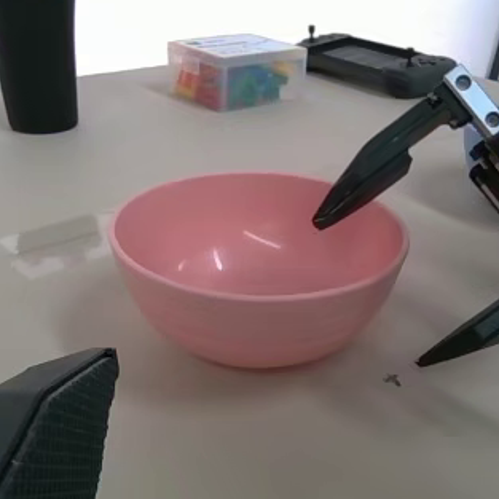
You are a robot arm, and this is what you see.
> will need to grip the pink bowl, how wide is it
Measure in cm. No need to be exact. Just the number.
11
